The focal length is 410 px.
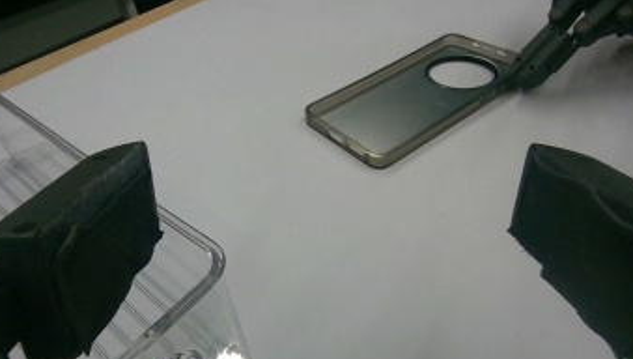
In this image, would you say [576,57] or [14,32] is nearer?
[576,57]

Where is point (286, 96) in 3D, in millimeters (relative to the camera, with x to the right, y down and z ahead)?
(-24, -66, 323)

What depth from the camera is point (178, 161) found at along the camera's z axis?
268mm

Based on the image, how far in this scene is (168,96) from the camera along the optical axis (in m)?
0.336

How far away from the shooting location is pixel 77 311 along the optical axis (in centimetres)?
6.4

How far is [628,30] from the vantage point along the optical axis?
0.862ft

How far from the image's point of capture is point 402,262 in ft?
0.645

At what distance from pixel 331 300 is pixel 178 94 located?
233mm

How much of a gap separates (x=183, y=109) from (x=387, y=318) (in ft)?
0.752

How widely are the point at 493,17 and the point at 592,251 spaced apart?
0.403m

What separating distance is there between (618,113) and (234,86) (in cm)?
28.4

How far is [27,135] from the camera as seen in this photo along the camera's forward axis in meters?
0.199

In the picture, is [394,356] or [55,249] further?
[394,356]

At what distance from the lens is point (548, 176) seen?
0.268ft

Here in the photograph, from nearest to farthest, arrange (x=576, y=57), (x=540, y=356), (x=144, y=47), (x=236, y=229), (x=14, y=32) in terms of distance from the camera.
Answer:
(x=540, y=356) < (x=236, y=229) < (x=576, y=57) < (x=144, y=47) < (x=14, y=32)

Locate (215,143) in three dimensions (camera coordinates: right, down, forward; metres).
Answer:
(-0.070, -0.025, 0.281)

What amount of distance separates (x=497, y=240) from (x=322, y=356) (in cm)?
10.5

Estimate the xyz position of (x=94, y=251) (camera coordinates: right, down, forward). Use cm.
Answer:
(-3.8, 1.2, 6.9)

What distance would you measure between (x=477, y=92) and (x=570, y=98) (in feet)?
0.213

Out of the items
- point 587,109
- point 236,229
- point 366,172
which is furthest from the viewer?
point 587,109

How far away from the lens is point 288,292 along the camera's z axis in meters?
0.188

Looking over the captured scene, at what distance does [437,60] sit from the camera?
34.9 cm

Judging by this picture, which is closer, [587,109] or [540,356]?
[540,356]
